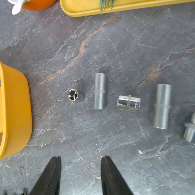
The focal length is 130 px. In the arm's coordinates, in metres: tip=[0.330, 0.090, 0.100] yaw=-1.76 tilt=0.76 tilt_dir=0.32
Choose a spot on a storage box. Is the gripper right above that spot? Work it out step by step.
Storage box: pixel (17, 114)
Spot straight below the gripper: (109, 141)
Error right in the picture ≈ -0.129 m
Error up in the picture ≈ 0.033 m
Picture right, in the arm's axes = (cos(yaw), sin(yaw)) = (cos(-1.76), sin(-1.76)) = (-0.188, -0.982)
Picture up, in the arm's axes = (-sin(yaw), cos(yaw)) = (0.982, -0.188)
Move = error right * picture right + error up * picture up = -0.129 * (-0.188, -0.982) + 0.033 * (0.982, -0.188) = (0.057, 0.120) m
Goal = tip + move = (0.330, 0.090) + (0.057, 0.120) = (0.387, 0.210) m
Distance to move = sqrt(0.057^2 + 0.120^2) = 0.133 m
Lined up (within 0.02 m)? 0.133 >= 0.02, so no
